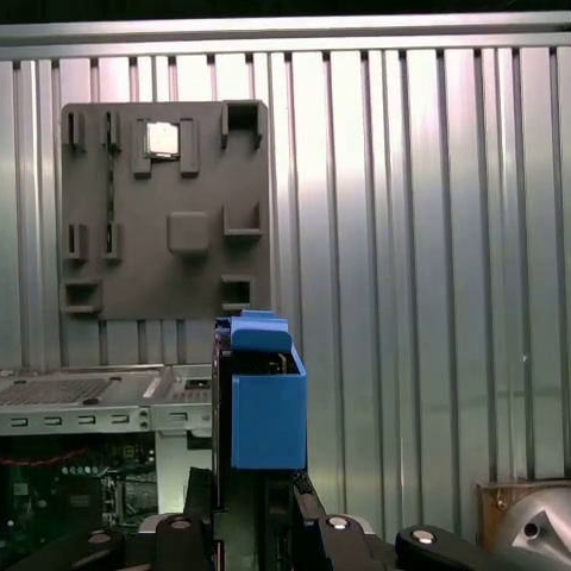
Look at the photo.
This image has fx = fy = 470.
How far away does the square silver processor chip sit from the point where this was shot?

18.1 in

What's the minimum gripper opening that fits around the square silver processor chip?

1.2 in

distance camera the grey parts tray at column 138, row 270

18.4 in

